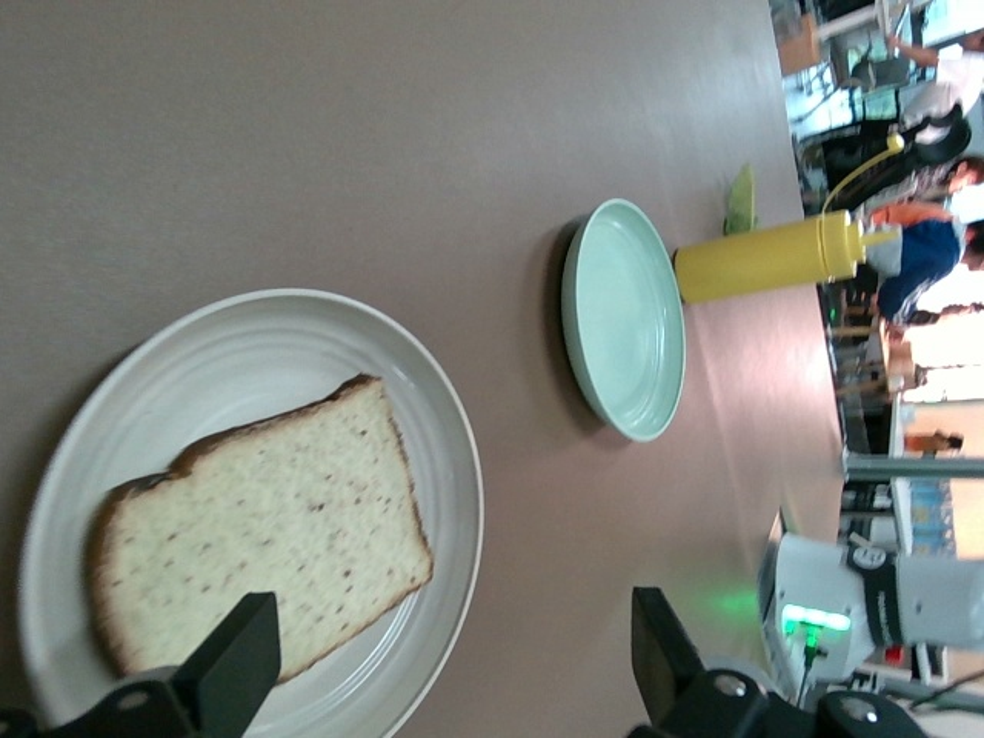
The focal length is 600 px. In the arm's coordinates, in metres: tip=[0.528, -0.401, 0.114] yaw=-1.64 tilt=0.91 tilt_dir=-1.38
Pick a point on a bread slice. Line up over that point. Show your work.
Bread slice: pixel (292, 503)
Going straight down, the gripper lands at: (260, 560)
Gap right in the image ≈ 0.015 m
Gap up in the image ≈ 0.021 m
Image right, in the arm's axes = (cos(yaw), sin(yaw)) = (cos(-1.64), sin(-1.64)) = (-0.069, -0.998)
Image up, in the arm's axes = (-sin(yaw), cos(yaw)) = (0.998, -0.069)
Move = gap right · image right + gap up · image up = 0.015 · (-0.069, -0.998) + 0.021 · (0.998, -0.069) = (0.020, -0.016) m
New position = tip + move = (0.528, -0.401) + (0.020, -0.016) = (0.548, -0.417) m
Length of the move = √(0.020² + (-0.016)²) = 0.026 m
Lined up before the move (within 0.02 m)? 0.026 ≥ 0.02, so no
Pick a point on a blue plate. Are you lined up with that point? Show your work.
Blue plate: pixel (620, 295)
Going straight down, the gripper lands at: (260, 560)
Gap right in the image ≈ 0.342 m
Gap up in the image ≈ 0.171 m
Image right, in the arm's axes = (cos(yaw), sin(yaw)) = (cos(-1.64), sin(-1.64)) = (-0.069, -0.998)
Image up, in the arm's axes = (-sin(yaw), cos(yaw)) = (0.998, -0.069)
Move = gap right · image right + gap up · image up = 0.342 · (-0.069, -0.998) + 0.171 · (0.998, -0.069) = (0.147, -0.353) m
New position = tip + move = (0.528, -0.401) + (0.147, -0.353) = (0.675, -0.754) m
Length of the move = √(0.147² + (-0.353)²) = 0.382 m
Lined up (within 0.02 m)? 0.382 ≥ 0.02, so no
